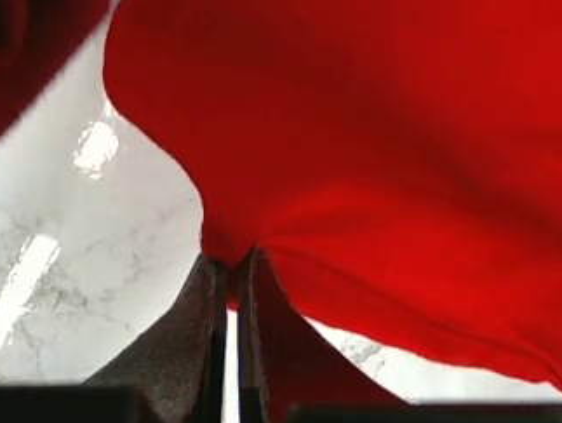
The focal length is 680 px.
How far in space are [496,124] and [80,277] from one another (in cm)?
16.5

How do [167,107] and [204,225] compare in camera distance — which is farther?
[204,225]

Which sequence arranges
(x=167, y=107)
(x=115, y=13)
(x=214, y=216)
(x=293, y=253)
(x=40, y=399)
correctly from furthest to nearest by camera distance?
(x=293, y=253) > (x=214, y=216) > (x=167, y=107) > (x=115, y=13) > (x=40, y=399)

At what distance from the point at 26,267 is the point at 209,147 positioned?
80 millimetres

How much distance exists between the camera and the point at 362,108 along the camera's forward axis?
0.777ft

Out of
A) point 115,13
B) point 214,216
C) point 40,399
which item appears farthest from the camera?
point 214,216

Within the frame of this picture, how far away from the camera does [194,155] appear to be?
0.745ft

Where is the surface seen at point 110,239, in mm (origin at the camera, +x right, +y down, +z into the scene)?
(-62, 10, 244)

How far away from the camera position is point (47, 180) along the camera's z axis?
0.220 meters

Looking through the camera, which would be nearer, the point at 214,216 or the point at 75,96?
the point at 75,96

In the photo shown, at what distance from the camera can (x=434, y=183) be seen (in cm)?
26.3

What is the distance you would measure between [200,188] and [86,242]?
46mm

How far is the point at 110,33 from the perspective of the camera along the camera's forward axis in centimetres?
19.5

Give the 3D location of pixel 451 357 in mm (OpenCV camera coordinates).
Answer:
(81, 69, 334)

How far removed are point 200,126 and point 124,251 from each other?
60 millimetres

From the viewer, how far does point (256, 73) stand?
0.716 feet

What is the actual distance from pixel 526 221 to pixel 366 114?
0.325 feet

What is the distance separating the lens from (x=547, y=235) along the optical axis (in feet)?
0.991

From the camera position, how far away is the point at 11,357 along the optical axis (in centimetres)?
26.7

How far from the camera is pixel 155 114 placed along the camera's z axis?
0.215m

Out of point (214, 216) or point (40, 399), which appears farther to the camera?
point (214, 216)

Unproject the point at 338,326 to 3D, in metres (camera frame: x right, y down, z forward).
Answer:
(0.025, 0.050, 0.302)

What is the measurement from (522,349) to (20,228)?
0.779 feet
